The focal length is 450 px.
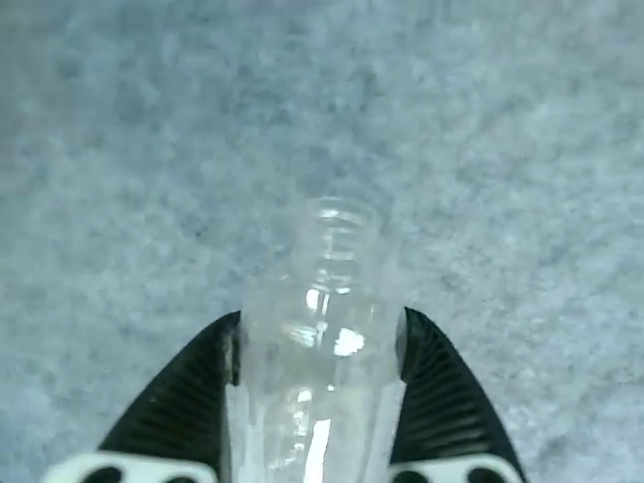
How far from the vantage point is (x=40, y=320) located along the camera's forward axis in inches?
6.55

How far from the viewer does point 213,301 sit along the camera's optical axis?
0.15m

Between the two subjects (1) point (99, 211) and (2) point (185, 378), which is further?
(1) point (99, 211)

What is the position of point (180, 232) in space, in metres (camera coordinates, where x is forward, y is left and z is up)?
(0.143, 0.048, 0.003)

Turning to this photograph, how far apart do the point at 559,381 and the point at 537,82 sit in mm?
102

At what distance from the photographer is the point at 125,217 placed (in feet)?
0.47

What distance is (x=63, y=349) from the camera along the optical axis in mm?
172

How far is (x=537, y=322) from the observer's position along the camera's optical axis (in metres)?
0.15

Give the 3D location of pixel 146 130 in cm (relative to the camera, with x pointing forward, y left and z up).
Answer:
(12.8, 5.2, 3.1)

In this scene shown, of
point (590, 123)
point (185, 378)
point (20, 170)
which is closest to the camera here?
point (185, 378)

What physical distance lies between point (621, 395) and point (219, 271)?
14.4cm

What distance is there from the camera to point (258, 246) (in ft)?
0.47

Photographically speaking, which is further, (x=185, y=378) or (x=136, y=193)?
(x=136, y=193)

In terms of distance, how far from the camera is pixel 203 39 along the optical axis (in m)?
0.12

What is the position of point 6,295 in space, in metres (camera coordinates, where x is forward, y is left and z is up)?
(0.162, 0.116, -0.019)

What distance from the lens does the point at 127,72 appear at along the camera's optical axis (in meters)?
0.12

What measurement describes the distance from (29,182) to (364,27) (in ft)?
0.36

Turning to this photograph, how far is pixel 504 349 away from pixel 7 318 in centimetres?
17.8

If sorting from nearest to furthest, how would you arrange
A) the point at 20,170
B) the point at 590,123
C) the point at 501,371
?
the point at 590,123 → the point at 20,170 → the point at 501,371

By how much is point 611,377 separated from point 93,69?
18.6 centimetres

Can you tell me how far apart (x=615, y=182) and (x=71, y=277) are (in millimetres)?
171

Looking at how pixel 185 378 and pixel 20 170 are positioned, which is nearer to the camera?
pixel 185 378

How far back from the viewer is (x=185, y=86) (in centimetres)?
12.1
